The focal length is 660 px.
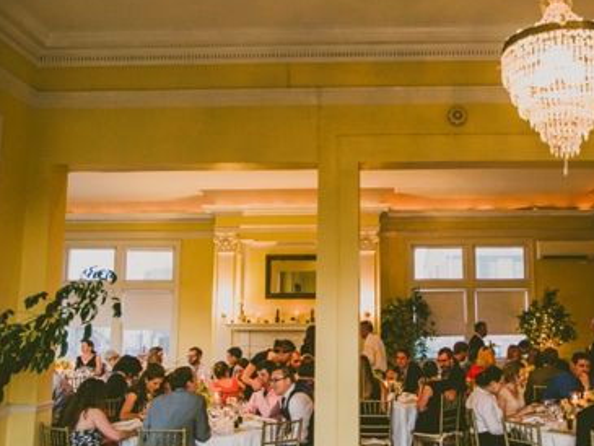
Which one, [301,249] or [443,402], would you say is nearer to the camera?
[443,402]

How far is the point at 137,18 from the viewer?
5.65 m

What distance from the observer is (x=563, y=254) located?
12.5m

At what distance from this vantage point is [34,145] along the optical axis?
6.09 m

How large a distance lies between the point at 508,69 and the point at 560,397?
434cm

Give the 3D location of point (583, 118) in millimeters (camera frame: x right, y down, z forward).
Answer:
(1436, -526, 3197)

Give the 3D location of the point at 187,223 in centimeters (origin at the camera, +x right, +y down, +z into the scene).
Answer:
(-213, 1, 1350)

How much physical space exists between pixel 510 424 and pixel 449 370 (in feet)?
6.56

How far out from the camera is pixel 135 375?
310 inches

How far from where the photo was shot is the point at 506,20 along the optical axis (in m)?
5.34

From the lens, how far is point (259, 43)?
228 inches

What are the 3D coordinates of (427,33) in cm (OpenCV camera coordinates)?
(111, -161, 556)

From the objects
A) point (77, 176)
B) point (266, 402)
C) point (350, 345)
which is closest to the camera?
point (350, 345)

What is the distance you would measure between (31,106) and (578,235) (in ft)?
34.2

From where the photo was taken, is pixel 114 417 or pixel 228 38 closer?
pixel 228 38

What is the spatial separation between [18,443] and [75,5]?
3578mm

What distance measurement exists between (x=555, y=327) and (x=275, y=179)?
576cm

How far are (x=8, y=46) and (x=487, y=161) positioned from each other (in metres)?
4.09

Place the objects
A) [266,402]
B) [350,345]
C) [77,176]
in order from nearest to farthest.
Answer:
[350,345], [266,402], [77,176]

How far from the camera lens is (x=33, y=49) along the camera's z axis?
19.7ft

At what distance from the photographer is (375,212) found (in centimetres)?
1215

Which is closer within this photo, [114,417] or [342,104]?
[342,104]

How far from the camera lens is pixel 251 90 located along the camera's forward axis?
5832mm
